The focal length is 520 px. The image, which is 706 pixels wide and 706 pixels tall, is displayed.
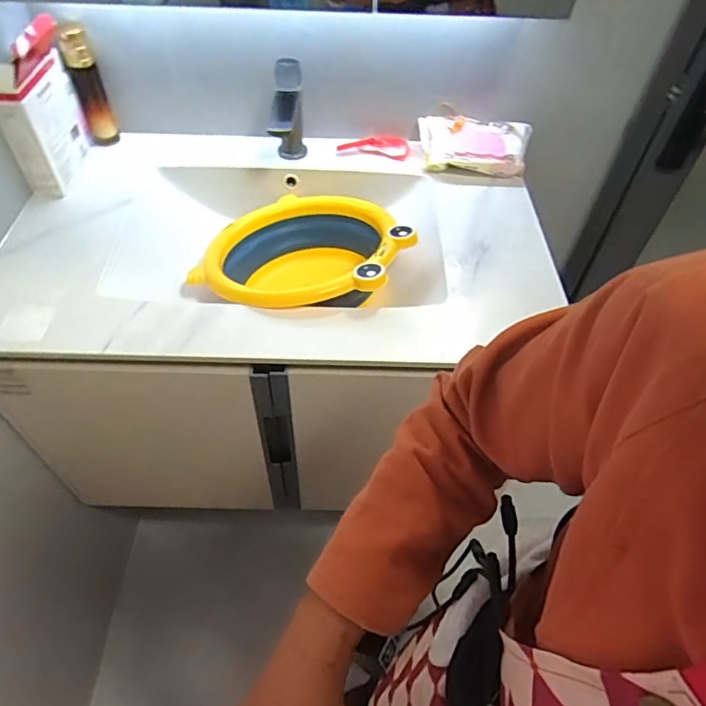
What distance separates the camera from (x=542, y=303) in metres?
0.729

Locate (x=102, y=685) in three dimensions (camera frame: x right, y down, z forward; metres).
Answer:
(-0.532, 0.699, 1.142)

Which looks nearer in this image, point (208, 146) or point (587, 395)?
point (587, 395)

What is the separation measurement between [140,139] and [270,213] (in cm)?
30.6

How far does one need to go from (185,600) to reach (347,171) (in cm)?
104.5

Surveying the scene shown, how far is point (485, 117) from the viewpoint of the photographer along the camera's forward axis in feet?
3.050

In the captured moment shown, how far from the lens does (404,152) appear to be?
93.5cm

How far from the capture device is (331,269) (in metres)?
0.922

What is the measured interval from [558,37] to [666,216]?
45.5 cm

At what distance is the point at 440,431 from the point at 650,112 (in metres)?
0.802

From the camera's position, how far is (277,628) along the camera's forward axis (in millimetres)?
1265

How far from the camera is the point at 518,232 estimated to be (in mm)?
804

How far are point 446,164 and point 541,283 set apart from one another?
0.280 metres

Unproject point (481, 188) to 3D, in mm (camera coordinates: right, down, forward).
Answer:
(212, -276, 854)

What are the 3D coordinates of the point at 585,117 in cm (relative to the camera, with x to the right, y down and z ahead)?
(41.1, -41.8, 90.5)

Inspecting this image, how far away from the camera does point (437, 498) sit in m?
0.349

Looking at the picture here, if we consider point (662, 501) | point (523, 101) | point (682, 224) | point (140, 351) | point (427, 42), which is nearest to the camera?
point (662, 501)

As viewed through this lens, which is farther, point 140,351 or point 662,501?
point 140,351

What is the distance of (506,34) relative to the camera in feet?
2.311

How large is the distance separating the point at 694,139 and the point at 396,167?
499 mm

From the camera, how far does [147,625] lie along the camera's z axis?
48.25 inches

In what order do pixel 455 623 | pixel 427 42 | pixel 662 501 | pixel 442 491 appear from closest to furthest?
1. pixel 662 501
2. pixel 442 491
3. pixel 455 623
4. pixel 427 42
